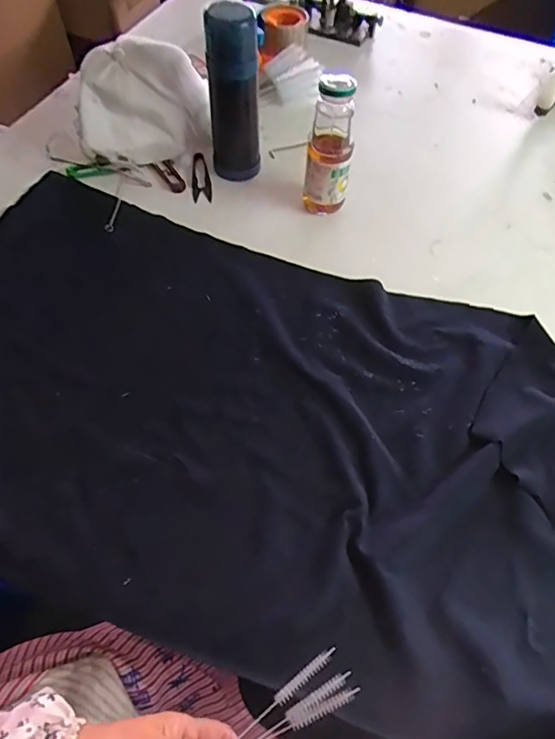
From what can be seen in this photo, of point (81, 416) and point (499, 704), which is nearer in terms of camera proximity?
point (499, 704)

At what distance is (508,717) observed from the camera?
14.77 inches

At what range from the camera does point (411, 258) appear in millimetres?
666

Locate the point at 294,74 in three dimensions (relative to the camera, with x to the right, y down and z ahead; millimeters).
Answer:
(28, -474, 840)

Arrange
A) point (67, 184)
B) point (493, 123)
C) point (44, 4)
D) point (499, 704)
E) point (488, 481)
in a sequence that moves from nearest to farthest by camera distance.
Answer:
point (499, 704), point (488, 481), point (67, 184), point (493, 123), point (44, 4)

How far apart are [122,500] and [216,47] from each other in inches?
20.58

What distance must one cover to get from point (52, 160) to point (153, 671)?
0.648 m

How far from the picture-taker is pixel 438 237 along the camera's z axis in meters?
0.687

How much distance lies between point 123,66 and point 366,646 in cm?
72.7

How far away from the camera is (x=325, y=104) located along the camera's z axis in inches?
23.63

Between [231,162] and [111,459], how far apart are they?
1.502 feet

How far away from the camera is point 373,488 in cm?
48.5

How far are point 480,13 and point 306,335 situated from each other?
1.506 meters

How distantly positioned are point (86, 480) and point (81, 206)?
0.389m

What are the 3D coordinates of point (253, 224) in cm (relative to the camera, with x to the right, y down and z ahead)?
(-3.1, -19.5, 69.7)

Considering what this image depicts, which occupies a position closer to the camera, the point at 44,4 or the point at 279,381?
the point at 279,381

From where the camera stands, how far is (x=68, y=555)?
46.0cm

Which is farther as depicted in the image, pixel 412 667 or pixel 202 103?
pixel 202 103

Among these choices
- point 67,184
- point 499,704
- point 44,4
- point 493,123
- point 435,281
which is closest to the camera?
point 499,704

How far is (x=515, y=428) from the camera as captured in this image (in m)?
0.520

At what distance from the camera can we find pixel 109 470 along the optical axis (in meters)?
0.505

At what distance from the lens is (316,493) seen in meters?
0.479

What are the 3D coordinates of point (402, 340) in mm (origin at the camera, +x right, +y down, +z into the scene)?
(149, -34, 594)
